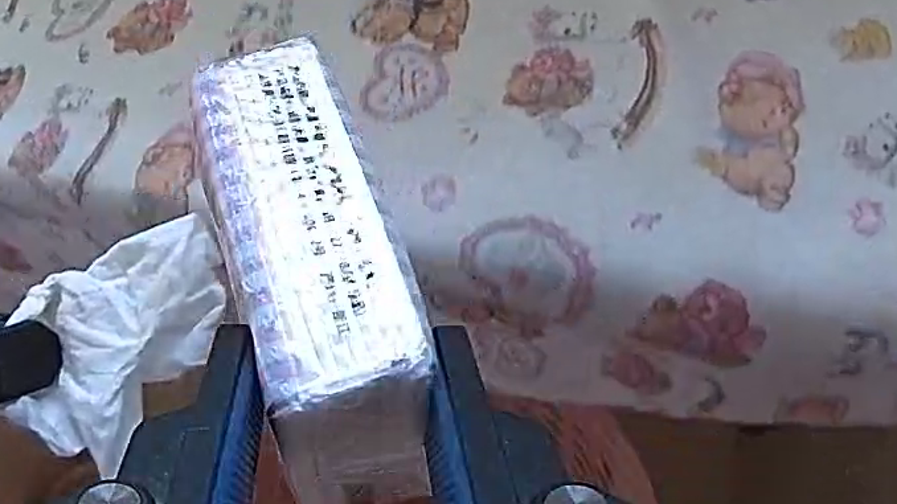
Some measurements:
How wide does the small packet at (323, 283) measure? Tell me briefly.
Probably around 2.5 cm.

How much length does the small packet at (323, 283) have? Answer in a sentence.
I'd guess 8.2 cm.

